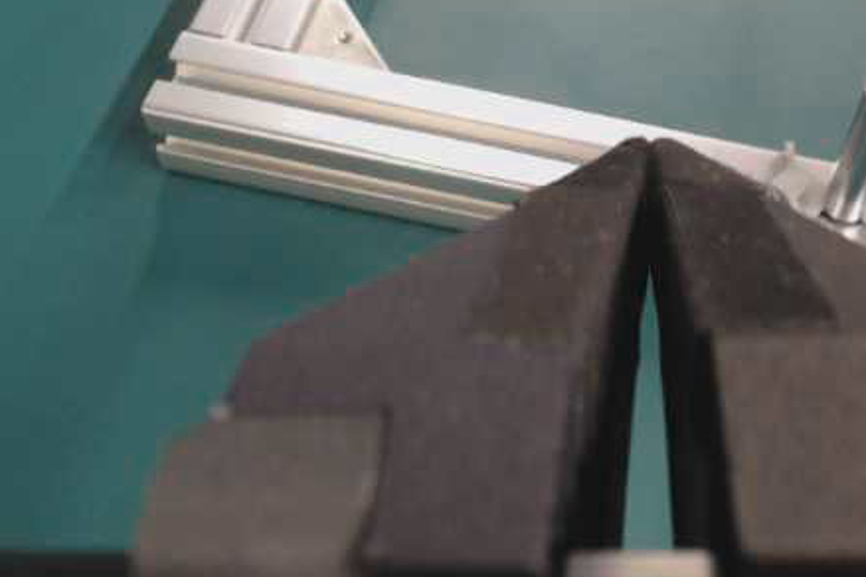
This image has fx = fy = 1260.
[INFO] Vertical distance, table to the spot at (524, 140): 2.1 centimeters
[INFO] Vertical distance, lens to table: 31.1 centimeters
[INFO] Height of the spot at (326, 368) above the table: 24.7 centimeters
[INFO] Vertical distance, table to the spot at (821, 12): 0.0 centimeters
